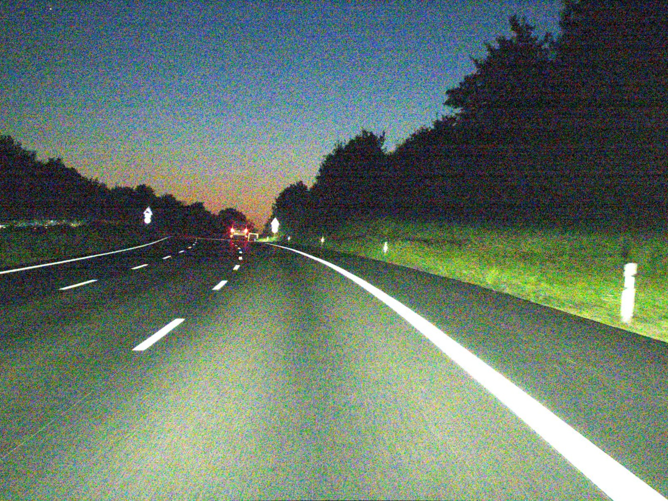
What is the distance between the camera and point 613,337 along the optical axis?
65.7 ft

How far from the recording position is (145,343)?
18746 millimetres

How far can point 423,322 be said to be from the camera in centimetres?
2327

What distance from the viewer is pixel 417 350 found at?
18.0 m

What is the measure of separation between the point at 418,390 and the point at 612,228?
28.6 meters

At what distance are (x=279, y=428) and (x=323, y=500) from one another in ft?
9.49

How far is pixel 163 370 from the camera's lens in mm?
15551

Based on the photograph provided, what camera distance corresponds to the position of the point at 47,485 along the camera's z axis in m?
8.53

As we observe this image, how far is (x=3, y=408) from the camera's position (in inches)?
467

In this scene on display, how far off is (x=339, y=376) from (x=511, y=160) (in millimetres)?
49276

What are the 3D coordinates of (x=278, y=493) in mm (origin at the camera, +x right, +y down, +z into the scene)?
(-325, 1412, 8373)

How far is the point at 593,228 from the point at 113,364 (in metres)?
27.5

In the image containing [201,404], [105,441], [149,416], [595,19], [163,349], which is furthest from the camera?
[595,19]

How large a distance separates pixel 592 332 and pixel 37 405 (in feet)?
35.3

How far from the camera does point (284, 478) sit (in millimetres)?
8790

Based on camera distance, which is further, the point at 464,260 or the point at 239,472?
the point at 464,260

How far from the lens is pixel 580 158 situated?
1977 inches

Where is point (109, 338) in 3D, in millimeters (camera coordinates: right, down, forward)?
(-3072, 1190, 19561)

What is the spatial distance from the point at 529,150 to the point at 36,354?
45.2m

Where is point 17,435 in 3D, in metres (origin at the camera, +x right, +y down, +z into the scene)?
(-2.35, 1.36, 10.64)

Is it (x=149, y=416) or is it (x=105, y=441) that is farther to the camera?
(x=149, y=416)

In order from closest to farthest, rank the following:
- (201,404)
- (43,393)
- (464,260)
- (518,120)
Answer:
(201,404) → (43,393) → (464,260) → (518,120)

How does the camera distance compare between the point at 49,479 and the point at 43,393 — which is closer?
the point at 49,479
